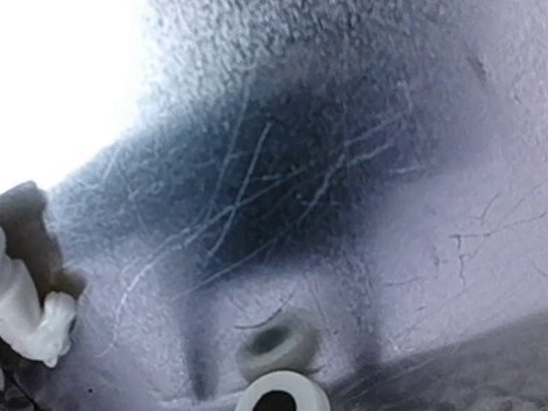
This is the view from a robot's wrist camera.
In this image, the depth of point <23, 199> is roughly 7.3 cm.
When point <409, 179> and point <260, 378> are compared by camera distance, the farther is point <260, 378>.
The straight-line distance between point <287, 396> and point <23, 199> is 6.1 cm.
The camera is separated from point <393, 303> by 8.7 cm.
